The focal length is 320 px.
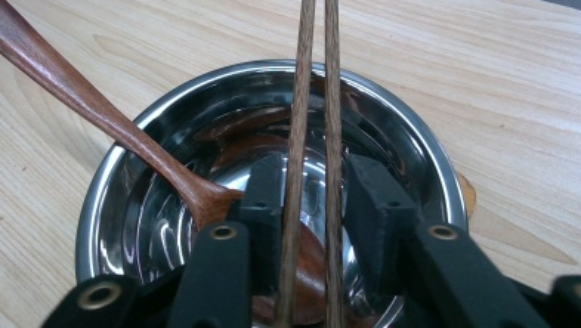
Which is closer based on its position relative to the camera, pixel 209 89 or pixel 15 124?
pixel 209 89

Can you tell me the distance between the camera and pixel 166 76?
0.710 feet

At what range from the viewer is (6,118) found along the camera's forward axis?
205 mm

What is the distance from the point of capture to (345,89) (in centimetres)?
13.5

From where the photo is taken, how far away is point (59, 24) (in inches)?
9.86

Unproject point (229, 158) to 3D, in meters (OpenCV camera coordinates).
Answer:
(-0.030, -0.003, 0.160)

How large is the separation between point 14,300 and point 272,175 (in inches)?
5.97

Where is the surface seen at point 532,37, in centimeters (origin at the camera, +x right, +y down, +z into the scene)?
(16.3, -8.5, 21.5)

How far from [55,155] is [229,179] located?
114 millimetres

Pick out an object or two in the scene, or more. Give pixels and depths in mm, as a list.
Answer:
- steel bowl (271,68): 145 mm
- brown wooden spoon (86,101): 123 mm

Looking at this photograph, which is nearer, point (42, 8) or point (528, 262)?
point (528, 262)

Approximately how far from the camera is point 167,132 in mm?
138

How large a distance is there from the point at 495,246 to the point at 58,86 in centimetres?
20.0

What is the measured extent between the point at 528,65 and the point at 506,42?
24 mm

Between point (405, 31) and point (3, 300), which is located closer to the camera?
point (3, 300)

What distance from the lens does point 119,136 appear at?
124 mm

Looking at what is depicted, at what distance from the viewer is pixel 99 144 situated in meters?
0.191

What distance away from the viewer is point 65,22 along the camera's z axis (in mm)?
251
